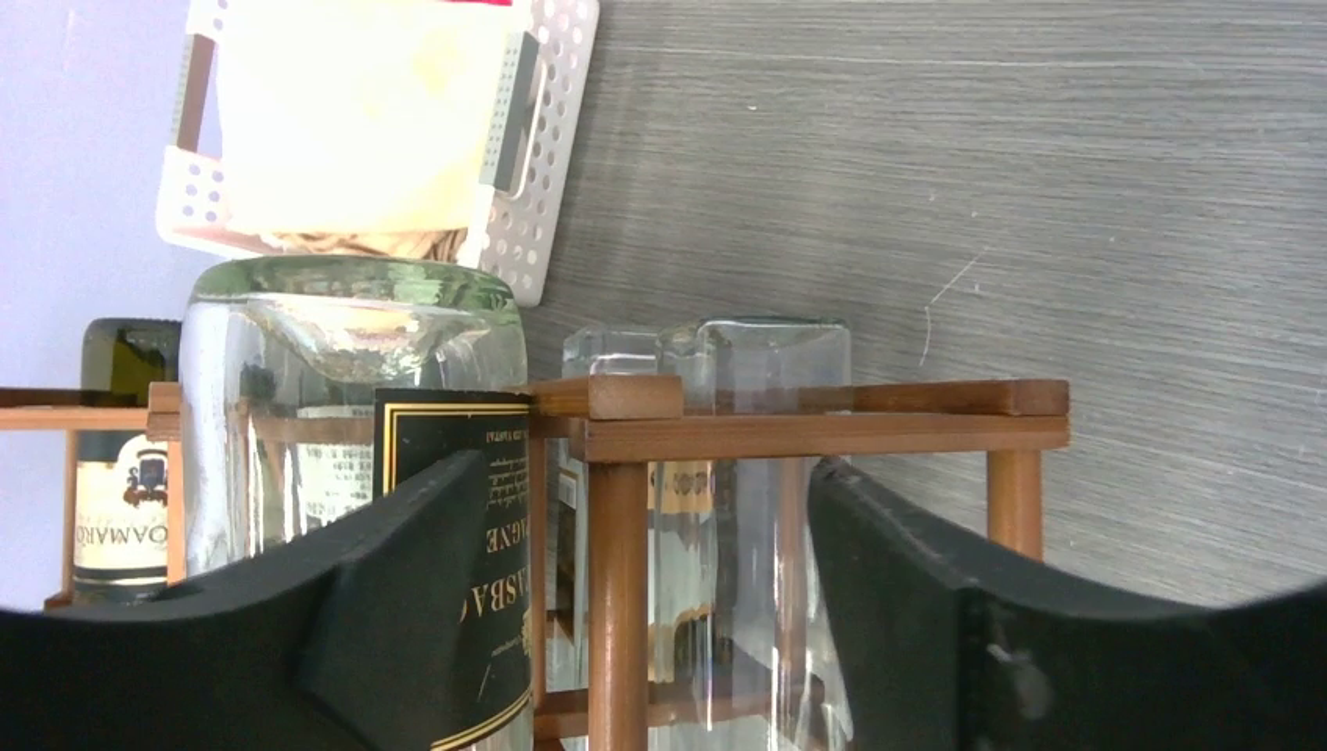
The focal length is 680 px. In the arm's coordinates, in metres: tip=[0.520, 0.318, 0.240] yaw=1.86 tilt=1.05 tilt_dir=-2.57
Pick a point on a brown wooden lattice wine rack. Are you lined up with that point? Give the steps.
Brown wooden lattice wine rack: pixel (817, 437)
Spot straight below the gripper: (641, 465)
Gap right in the image ≈ 0.037 m
Gap up in the image ≈ 0.006 m
Image right, in the arm's axes = (cos(yaw), sin(yaw)) = (cos(1.86), sin(1.86)) = (-0.285, 0.958)
Image up, in the arm's axes = (-sin(yaw), cos(yaw)) = (-0.958, -0.285)
Move = gap right × image right + gap up × image up = 0.037 × (-0.285, 0.958) + 0.006 × (-0.958, -0.285) = (-0.016, 0.034) m
New position = tip + move = (0.520, 0.318) + (-0.016, 0.034) = (0.504, 0.352) m
Distance to move = √((-0.016)² + 0.034²) = 0.038 m
Lined up (within 0.02 m)? 0.038 ≥ 0.02, so no
